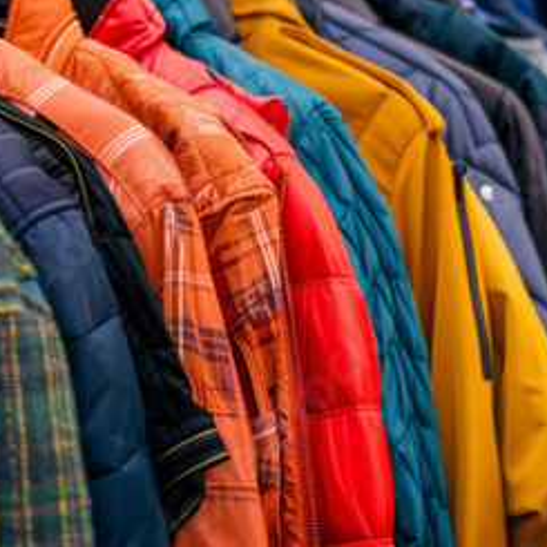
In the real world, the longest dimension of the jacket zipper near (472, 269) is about 0.21 meters.
